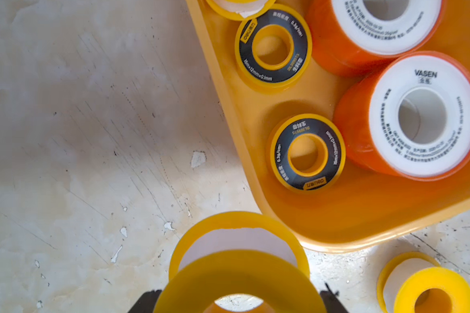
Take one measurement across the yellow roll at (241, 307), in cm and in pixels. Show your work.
Real span ≈ 4.9 cm
Edges: (155, 307), (324, 307)
Span in pixels = 324 - 155 = 169 px
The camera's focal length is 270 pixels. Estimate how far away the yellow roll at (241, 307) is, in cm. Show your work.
Depth = focal length × real span / span in pixels = 270 × 4.9 / 169 = 7.8 cm
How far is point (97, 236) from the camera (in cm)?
21.3
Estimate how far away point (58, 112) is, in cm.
20.8
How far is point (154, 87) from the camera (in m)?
0.207
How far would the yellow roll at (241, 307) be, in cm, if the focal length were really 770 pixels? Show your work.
Depth = focal length × real span / span in pixels = 770 × 4.9 / 169 = 22.3 cm
